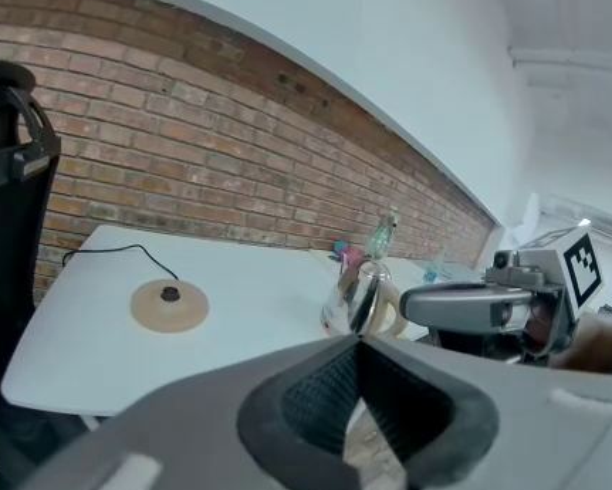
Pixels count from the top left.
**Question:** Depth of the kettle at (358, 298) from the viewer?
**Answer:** around 47.6 cm

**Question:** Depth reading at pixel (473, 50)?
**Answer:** around 74.5 cm

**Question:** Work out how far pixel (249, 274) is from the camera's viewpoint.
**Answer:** around 66.1 cm

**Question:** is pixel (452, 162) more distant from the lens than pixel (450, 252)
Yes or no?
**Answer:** no

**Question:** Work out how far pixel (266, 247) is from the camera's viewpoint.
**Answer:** around 90.0 cm

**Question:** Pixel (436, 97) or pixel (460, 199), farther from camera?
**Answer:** pixel (460, 199)

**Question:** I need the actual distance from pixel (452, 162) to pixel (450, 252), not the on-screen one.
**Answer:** around 110.1 cm

